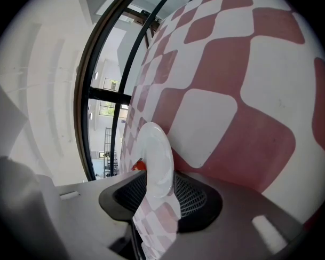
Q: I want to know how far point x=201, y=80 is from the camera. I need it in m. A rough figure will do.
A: 0.09
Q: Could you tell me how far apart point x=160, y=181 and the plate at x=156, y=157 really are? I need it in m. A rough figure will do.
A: 0.04
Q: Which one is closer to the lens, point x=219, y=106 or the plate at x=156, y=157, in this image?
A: point x=219, y=106
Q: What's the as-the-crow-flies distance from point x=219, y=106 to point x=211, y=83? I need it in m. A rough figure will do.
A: 0.03
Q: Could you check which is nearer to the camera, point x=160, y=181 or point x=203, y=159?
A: point x=203, y=159
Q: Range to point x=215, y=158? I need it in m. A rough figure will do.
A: 0.07
